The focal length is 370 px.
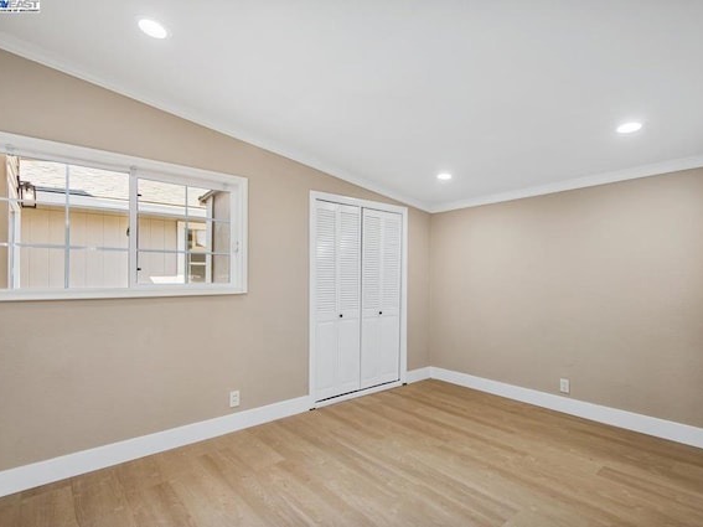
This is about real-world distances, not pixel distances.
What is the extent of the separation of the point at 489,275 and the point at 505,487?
248 centimetres

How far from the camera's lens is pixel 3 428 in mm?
2366

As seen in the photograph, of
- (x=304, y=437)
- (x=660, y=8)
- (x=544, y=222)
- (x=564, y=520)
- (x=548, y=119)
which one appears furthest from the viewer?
(x=544, y=222)

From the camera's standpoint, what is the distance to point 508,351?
414 centimetres

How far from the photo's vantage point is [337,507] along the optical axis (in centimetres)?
220

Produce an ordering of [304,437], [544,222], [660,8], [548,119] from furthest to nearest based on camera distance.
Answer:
1. [544,222]
2. [304,437]
3. [548,119]
4. [660,8]

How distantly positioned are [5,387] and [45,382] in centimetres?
19

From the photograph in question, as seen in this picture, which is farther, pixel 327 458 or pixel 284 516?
pixel 327 458

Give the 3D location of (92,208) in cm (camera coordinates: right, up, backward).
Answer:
(-189, 40, -276)

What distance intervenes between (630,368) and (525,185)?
6.65 feet

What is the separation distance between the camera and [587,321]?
3.54m

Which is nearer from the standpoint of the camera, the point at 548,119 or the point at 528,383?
the point at 548,119

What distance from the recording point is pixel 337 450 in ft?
9.52

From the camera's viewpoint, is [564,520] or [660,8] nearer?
[660,8]

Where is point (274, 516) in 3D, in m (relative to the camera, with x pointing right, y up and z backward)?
(-0.44, -1.45, -2.13)

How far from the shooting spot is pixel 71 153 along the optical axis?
261cm

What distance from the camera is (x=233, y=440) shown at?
308 centimetres

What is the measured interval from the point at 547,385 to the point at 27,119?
4.90 m

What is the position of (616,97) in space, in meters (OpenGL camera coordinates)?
(1.60, 1.00, -2.17)

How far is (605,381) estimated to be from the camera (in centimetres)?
339

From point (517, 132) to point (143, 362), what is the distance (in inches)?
131

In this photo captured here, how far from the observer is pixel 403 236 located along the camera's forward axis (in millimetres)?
4720

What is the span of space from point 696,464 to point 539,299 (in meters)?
1.75
